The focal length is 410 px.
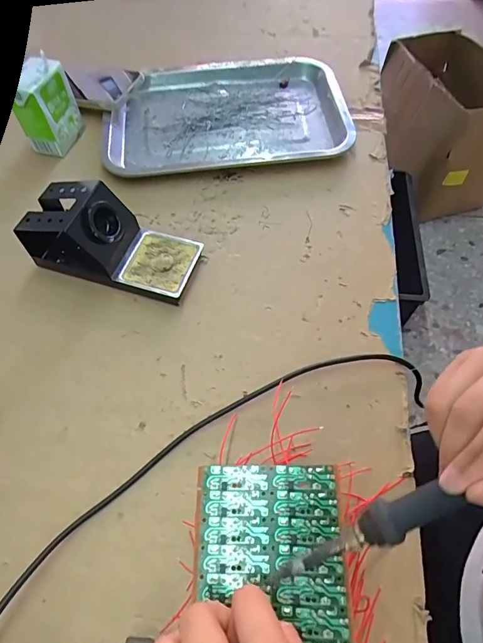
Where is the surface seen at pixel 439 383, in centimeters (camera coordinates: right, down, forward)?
(11.8, 3.7, 24.7)

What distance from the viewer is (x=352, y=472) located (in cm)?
32.4

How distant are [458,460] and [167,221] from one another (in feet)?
1.212

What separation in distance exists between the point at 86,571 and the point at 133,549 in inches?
1.38

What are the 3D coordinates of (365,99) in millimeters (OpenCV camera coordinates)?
(168, -302, 562)

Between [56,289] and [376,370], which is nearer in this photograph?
[376,370]

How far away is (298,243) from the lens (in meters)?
0.447

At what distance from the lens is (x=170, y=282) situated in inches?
15.90

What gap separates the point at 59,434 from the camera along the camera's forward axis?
13.75 inches

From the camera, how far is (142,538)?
31.0 centimetres

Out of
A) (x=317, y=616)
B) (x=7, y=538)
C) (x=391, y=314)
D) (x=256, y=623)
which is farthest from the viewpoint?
(x=391, y=314)

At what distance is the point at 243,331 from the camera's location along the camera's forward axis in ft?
1.284

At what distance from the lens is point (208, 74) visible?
583mm

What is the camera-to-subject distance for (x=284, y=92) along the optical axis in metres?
0.569

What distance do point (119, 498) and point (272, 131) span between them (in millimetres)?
458

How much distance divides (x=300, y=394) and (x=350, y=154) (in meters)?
0.312

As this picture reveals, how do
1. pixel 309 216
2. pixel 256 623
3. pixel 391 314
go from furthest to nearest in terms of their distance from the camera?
pixel 309 216
pixel 391 314
pixel 256 623

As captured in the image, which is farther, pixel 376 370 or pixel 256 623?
pixel 376 370

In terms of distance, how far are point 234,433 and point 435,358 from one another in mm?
1008

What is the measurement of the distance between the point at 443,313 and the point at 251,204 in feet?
3.270

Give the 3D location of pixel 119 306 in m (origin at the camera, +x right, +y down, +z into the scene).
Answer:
(-0.121, -0.015, 0.410)

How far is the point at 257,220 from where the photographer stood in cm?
46.6

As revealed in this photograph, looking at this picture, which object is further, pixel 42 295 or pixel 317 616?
pixel 42 295
